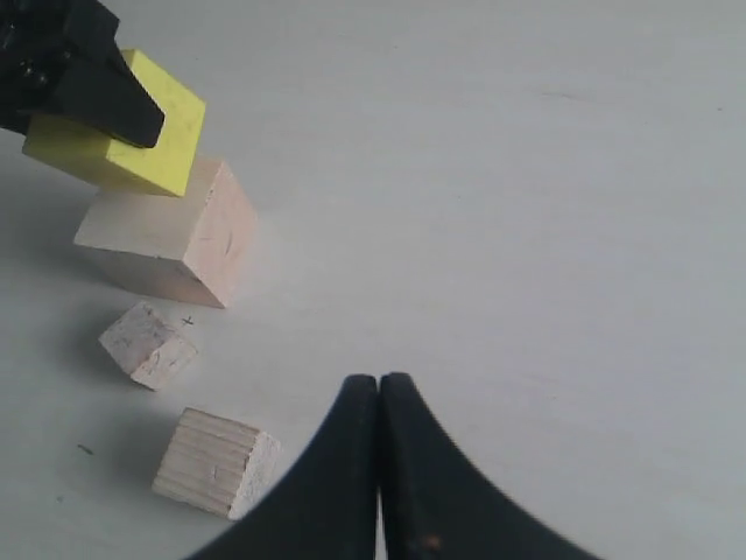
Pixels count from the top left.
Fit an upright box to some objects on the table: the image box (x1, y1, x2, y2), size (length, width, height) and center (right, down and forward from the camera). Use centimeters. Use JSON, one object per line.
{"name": "wooden block", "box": [99, 302, 197, 391], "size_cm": [4.2, 4.0, 4.1], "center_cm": [-15.1, 4.7, 40.0]}

